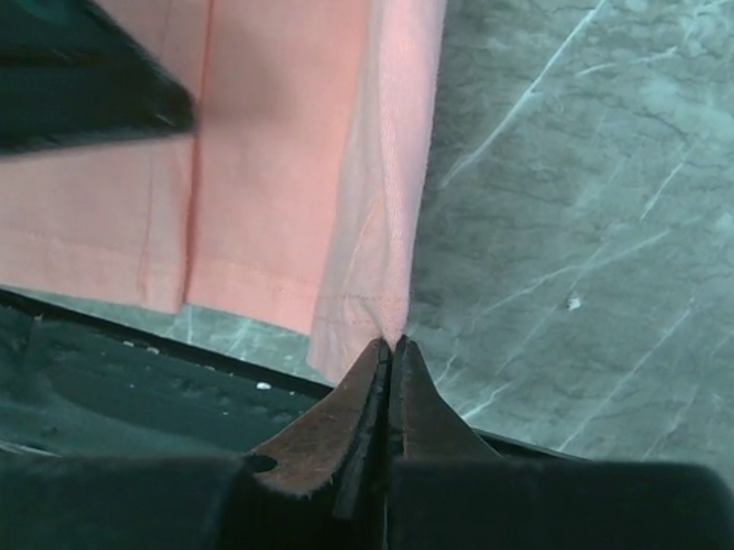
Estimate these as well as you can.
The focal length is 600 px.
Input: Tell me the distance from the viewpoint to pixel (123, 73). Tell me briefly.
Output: Pixel (123, 73) is at a depth of 17.8 centimeters.
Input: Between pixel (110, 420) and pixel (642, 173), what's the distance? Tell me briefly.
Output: The actual distance between pixel (110, 420) and pixel (642, 173) is close to 27.0 centimeters.
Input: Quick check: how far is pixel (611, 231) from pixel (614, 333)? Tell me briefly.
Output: In the real scene, pixel (611, 231) and pixel (614, 333) are separated by 4.9 centimeters, point to point.
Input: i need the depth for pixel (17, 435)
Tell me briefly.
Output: The distance between the lens and pixel (17, 435) is 28.5 centimeters.
